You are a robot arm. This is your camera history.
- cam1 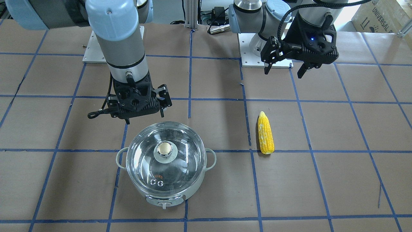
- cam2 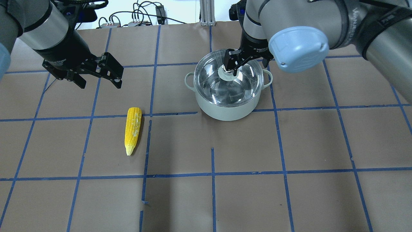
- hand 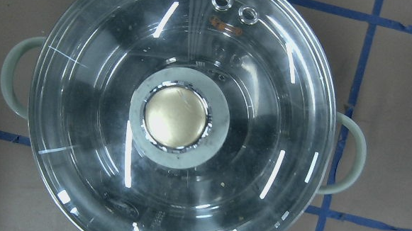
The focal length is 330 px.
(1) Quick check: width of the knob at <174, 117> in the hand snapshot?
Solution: About 2.7 in.
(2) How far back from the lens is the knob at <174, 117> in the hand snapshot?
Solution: About 7.9 in.
